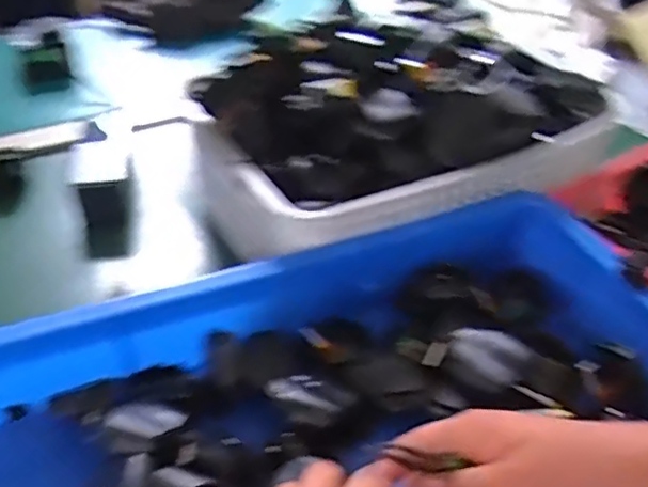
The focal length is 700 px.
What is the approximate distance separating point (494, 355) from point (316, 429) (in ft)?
0.445

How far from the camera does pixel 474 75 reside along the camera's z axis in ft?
1.993

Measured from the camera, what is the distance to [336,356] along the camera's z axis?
52.1 centimetres

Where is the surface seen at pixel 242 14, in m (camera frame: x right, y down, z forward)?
(-0.121, -0.337, 1.060)

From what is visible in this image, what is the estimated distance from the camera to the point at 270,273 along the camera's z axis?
1.648 feet

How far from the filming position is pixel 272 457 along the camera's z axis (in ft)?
1.487

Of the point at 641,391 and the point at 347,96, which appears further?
the point at 347,96

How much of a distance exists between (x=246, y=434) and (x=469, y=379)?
0.529 feet

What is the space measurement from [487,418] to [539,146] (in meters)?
0.314

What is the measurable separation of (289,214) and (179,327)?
0.114 meters

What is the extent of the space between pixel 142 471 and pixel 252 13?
31.25 inches

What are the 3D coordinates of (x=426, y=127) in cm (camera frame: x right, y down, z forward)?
(8.1, -9.1, 57.5)

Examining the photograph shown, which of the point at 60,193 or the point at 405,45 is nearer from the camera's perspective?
the point at 405,45

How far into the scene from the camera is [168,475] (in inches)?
16.03

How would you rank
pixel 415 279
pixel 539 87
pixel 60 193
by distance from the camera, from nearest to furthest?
pixel 415 279 → pixel 539 87 → pixel 60 193

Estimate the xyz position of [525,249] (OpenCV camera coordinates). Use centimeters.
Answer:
(15.8, 0.6, 56.6)

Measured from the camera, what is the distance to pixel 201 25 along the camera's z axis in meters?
1.015

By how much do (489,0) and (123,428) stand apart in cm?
97.5

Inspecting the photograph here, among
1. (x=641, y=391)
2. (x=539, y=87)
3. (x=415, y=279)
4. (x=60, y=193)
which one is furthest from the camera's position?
(x=60, y=193)

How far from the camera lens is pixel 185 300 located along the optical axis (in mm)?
484

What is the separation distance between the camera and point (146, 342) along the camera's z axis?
1.621 feet

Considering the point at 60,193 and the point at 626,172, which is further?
the point at 60,193

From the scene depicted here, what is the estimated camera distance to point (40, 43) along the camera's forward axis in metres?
0.897
